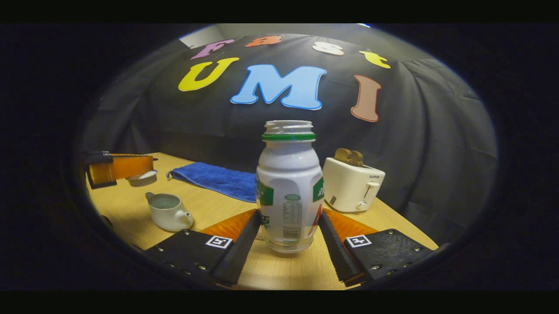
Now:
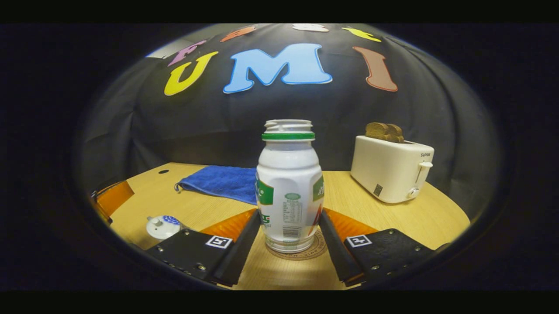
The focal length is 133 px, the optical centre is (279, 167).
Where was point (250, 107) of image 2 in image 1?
[247, 120]
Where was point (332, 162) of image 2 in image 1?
hidden
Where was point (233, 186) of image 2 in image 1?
[219, 182]
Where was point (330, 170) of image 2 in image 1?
hidden
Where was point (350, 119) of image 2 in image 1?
[326, 143]
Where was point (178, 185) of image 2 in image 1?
[170, 173]
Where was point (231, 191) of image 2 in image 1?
[216, 185]
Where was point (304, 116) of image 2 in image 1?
hidden
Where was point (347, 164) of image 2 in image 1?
hidden
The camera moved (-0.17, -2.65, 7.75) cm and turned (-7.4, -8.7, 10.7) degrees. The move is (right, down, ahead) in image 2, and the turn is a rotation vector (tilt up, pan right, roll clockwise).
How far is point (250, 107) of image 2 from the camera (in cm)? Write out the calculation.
Match in image 1: (247, 120)
Lens distortion: too large to triangulate
Depth: about 37.0 cm
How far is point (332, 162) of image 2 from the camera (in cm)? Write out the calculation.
Match in image 1: hidden, so can't triangulate
Depth: about 41.1 cm
